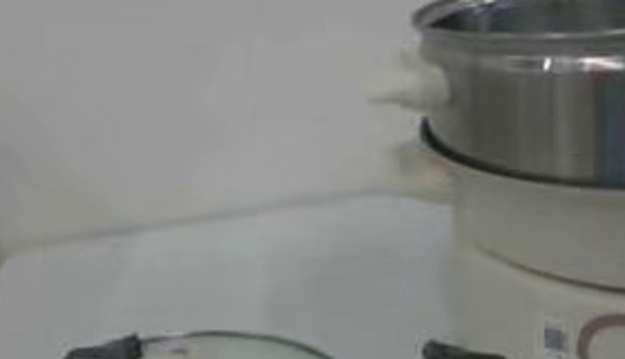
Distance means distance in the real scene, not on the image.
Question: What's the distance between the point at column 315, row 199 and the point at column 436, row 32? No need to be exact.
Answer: ~39 centimeters.

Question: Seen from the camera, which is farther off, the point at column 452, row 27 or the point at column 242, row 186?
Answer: The point at column 242, row 186.

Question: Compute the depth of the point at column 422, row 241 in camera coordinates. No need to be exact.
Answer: ~67 centimeters.

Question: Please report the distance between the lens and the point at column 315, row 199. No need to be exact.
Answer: ~79 centimeters.

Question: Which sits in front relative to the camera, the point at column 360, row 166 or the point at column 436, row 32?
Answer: The point at column 436, row 32.

